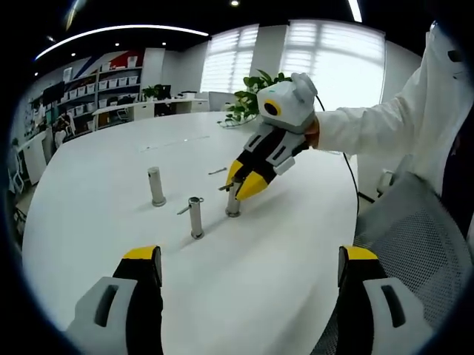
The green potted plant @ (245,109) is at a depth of 80 centimeters.
